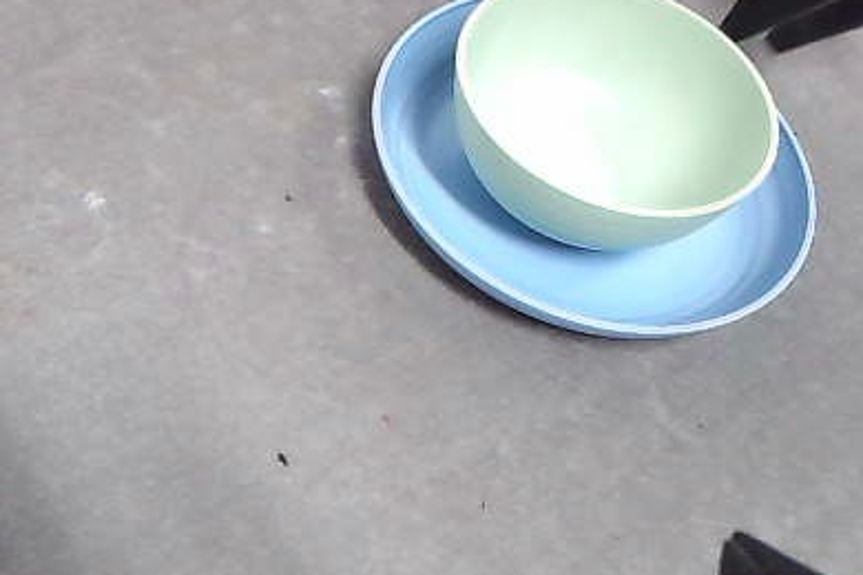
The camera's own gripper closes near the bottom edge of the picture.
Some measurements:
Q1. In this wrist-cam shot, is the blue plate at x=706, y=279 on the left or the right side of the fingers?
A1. right

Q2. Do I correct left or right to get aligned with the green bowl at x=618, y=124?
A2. right

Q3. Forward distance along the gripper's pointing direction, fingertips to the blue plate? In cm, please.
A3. ~30.8 centimetres

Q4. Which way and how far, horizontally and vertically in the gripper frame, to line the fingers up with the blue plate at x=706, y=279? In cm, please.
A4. 15.1 centimetres right, then 6.2 centimetres down

